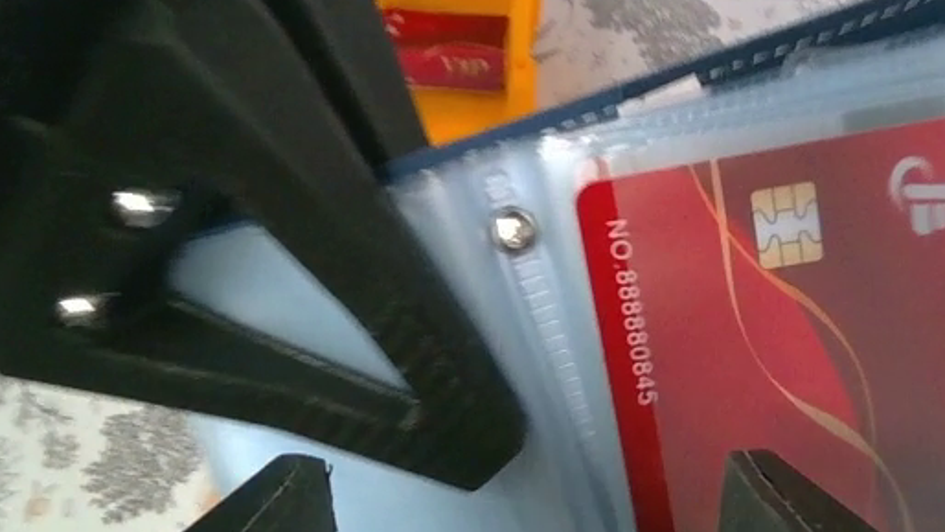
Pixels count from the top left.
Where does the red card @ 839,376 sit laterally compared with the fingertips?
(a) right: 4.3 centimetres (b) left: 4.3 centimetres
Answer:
a
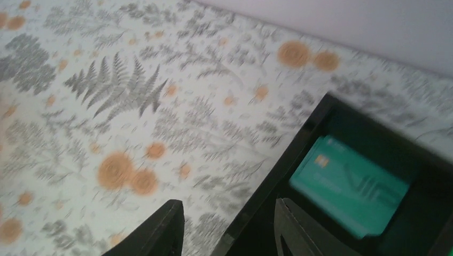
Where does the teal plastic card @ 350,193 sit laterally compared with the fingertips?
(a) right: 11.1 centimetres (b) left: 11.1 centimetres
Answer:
a
